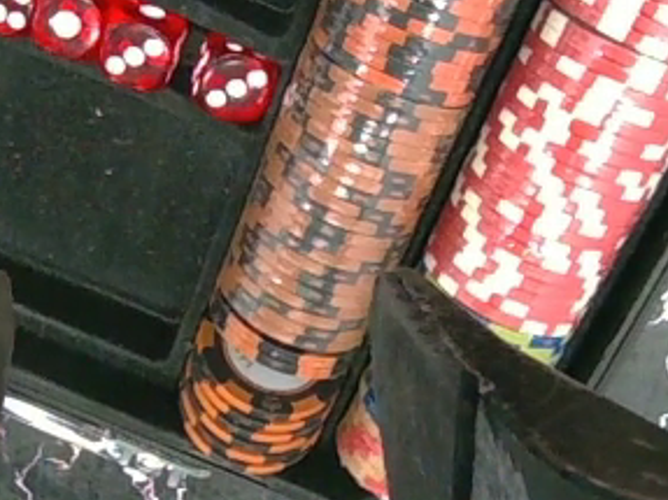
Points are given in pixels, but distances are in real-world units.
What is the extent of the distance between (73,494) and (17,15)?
0.171 meters

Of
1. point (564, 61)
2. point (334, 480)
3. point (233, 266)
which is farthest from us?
point (334, 480)

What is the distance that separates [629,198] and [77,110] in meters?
0.141

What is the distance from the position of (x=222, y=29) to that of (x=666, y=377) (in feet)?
0.505

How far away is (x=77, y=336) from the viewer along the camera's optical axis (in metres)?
0.275

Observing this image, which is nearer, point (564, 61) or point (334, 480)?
point (564, 61)

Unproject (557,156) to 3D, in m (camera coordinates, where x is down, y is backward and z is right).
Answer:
(-0.020, -0.214, 0.046)

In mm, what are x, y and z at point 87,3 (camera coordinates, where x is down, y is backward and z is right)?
(-59, -232, -59)

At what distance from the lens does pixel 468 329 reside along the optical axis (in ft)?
0.385

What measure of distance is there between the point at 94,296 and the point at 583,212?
0.465 feet

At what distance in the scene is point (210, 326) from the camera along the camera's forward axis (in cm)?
26.2

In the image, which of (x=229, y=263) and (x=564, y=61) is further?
(x=229, y=263)

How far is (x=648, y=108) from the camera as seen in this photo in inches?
8.14

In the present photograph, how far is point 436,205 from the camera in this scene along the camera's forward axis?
24.3cm

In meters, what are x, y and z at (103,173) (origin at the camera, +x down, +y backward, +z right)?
(-0.021, -0.273, -0.064)

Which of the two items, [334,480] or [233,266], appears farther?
[334,480]

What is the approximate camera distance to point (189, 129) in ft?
0.865

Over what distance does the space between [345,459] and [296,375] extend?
2.7 cm

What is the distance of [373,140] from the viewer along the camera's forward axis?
0.217 meters

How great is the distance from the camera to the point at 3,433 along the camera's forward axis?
328 millimetres

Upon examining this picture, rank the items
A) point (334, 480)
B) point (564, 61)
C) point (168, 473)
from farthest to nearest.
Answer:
1. point (168, 473)
2. point (334, 480)
3. point (564, 61)

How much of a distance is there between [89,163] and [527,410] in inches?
7.97

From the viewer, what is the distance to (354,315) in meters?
0.243
